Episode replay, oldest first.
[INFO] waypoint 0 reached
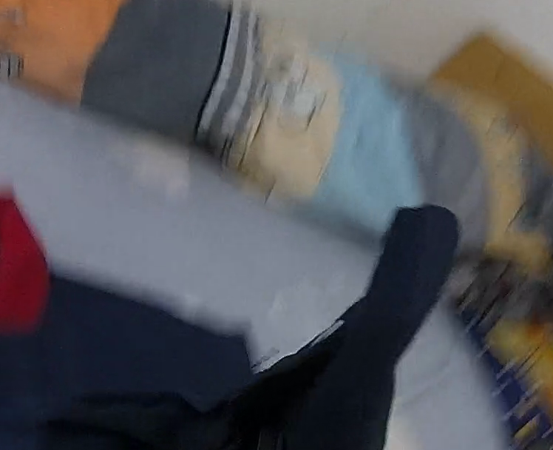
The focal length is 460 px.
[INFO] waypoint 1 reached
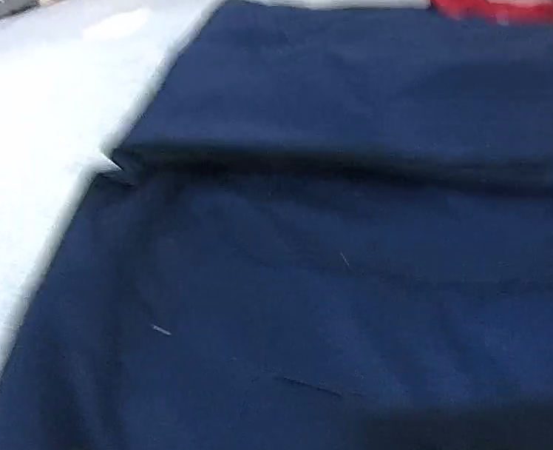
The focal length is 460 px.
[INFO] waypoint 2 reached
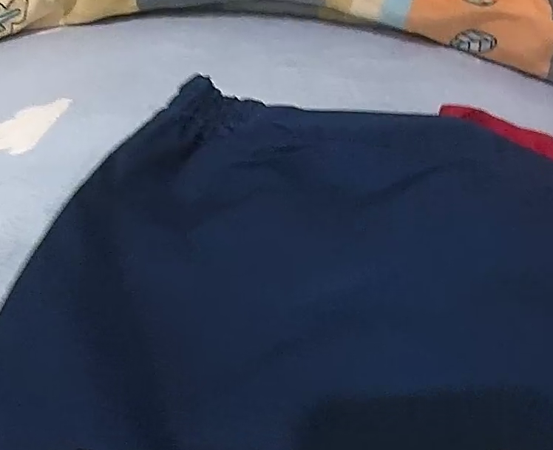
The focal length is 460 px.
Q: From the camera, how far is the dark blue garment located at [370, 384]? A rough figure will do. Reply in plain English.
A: The camera's distance to the dark blue garment located at [370, 384] comes out to 14 centimeters.
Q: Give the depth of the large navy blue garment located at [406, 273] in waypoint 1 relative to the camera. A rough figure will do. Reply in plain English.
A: The large navy blue garment located at [406, 273] in waypoint 1 sits 15 centimeters from the camera.
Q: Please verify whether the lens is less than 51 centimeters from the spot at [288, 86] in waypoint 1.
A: Yep
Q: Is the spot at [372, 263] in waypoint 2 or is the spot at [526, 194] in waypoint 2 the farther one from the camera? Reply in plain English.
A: Comparing the spot at [372, 263] in waypoint 2 with the spot at [526, 194] in waypoint 2, the object at greater depth is the spot at [526, 194] in waypoint 2.
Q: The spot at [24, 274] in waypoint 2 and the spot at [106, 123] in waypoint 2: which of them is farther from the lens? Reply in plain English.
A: Checking the spot at [24, 274] in waypoint 2 against the spot at [106, 123] in waypoint 2, the farther from the camera turns out to be the spot at [106, 123] in waypoint 2.
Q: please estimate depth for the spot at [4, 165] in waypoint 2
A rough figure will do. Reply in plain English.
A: The range from the camera to the spot at [4, 165] in waypoint 2 is 27 centimeters.
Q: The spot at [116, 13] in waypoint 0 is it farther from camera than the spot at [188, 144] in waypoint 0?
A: Nope
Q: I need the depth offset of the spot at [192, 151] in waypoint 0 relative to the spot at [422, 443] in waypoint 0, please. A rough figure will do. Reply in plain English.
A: Subtracting the depth of the spot at [422, 443] in waypoint 0 from that of the spot at [192, 151] in waypoint 0 gives 14 centimeters.
